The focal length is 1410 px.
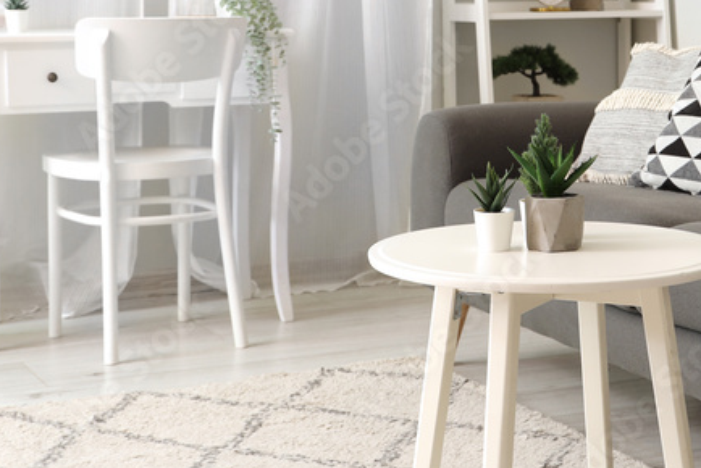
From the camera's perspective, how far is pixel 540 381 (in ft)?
10.5

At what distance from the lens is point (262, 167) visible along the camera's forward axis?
4456 mm

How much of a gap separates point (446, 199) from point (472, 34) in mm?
1425

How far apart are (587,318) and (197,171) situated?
70.5 inches

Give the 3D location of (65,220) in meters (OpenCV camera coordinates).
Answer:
(-0.81, -0.04, 4.17)

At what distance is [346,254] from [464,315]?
1.29 m

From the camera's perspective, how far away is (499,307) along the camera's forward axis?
182 centimetres

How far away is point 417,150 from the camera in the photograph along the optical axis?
3409 millimetres

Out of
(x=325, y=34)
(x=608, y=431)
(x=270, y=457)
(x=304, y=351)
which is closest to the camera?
(x=608, y=431)

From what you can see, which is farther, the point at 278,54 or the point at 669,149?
the point at 278,54

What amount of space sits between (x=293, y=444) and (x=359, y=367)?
0.60m

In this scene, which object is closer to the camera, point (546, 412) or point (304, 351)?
point (546, 412)

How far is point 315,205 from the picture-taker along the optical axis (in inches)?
174

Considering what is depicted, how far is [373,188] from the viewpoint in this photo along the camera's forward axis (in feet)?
14.6

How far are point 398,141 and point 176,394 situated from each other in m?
1.49

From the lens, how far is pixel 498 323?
1.81 metres

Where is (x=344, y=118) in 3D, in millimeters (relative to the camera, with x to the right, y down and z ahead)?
(-17, -361, 4416)

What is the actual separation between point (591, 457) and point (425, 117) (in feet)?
4.71

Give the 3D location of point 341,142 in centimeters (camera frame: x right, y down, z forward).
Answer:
(-3, -29, 442)

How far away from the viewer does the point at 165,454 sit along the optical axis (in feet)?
9.13

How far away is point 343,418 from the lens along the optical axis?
2968mm

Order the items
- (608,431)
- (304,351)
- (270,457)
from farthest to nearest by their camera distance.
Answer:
(304,351) → (270,457) → (608,431)
